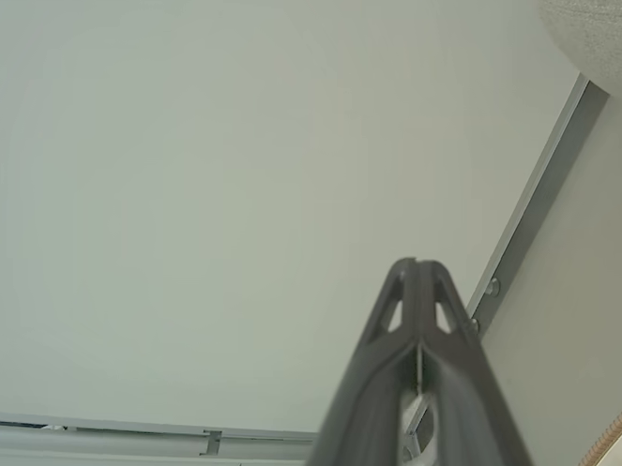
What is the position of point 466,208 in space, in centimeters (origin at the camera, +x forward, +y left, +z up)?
(73.1, -25.6, 4.0)

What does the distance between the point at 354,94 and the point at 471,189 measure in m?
0.24

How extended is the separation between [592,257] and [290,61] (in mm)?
522

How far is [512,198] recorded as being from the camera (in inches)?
28.42

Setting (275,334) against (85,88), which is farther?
(275,334)

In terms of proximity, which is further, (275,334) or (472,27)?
(275,334)

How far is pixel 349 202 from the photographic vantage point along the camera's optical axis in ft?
2.39

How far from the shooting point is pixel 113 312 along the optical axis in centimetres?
82.5

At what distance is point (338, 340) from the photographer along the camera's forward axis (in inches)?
34.24

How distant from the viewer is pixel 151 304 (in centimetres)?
82.0

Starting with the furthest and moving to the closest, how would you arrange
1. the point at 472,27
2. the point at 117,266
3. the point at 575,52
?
the point at 117,266 > the point at 472,27 > the point at 575,52

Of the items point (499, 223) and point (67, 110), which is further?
point (499, 223)

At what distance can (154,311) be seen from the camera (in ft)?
2.71

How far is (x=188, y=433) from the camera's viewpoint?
97.8cm

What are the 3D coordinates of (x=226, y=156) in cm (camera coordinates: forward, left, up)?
(69.1, 11.7, 11.0)

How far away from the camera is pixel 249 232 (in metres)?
0.75

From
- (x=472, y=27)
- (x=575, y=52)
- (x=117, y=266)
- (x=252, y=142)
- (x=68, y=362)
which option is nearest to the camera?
(x=575, y=52)

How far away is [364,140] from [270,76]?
0.15 m

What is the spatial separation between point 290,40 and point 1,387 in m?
0.79

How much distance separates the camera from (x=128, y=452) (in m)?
0.88

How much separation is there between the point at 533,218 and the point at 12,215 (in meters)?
0.83

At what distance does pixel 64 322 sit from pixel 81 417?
0.777ft

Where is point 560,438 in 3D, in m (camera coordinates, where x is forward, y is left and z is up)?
(0.628, -0.370, -0.310)
